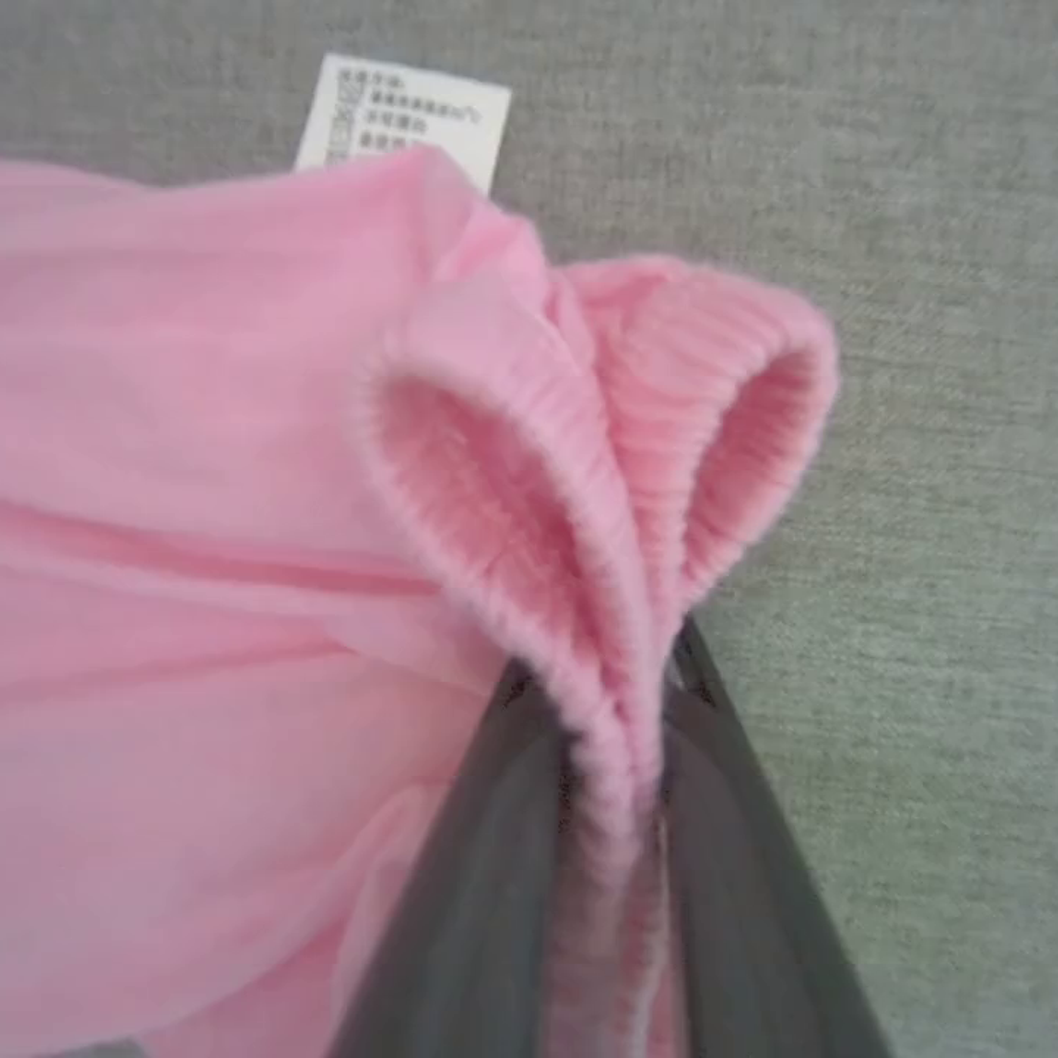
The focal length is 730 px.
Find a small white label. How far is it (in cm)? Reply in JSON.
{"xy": [388, 105], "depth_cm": 9.5}
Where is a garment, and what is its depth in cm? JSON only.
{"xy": [147, 468], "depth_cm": 9.0}
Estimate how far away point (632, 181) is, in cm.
9.4
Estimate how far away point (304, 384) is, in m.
0.090
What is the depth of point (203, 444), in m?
0.090
